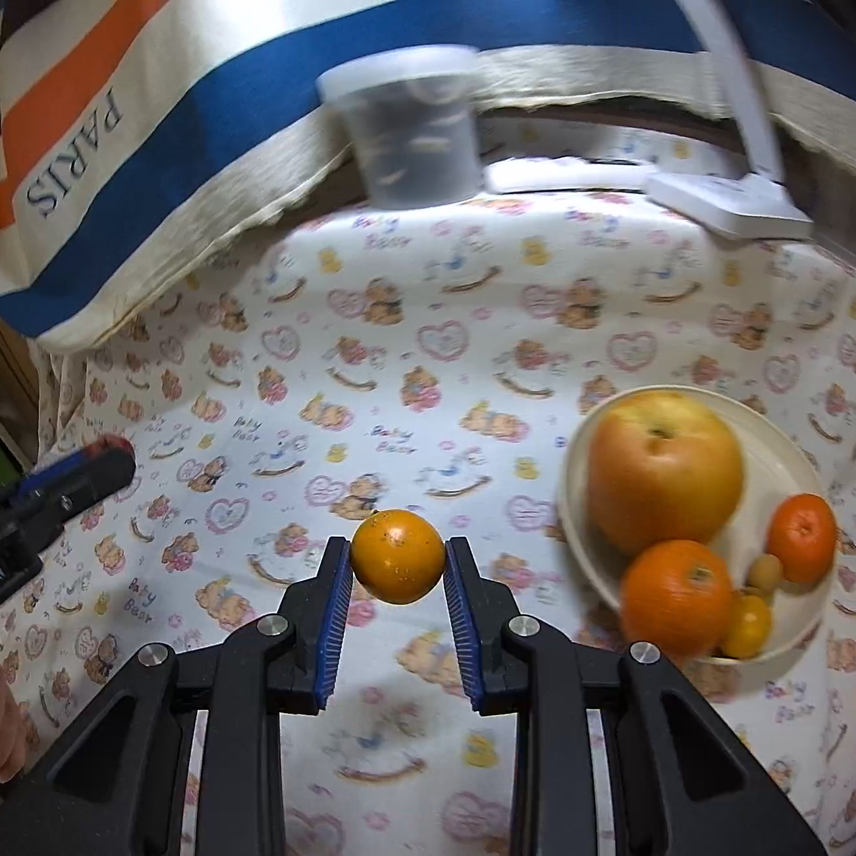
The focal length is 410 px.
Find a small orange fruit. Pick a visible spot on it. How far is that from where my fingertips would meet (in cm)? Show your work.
Where the fingertips would meet: pixel (401, 555), depth ≈ 12.9 cm
Small orange fruit: pixel (396, 551), depth ≈ 11.1 cm
Forward = object depth − fingertip depth = 11.1 − 12.9 = -1.8 cm
Right of the fingertips ≈ -0.2 cm
Down from the fingertips ≈ -0.6 cm
Distance = √(forward² + right² + down²) = √((-1.8)² + (-0.2)² + (-0.6)²) = 1.9 cm
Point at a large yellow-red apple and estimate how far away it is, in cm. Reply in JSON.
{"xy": [666, 473], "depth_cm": 13.6}
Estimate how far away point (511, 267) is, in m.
0.222
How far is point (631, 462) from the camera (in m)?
0.148
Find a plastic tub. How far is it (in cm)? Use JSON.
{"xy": [403, 102], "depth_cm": 17.1}
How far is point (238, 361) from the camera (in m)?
0.336
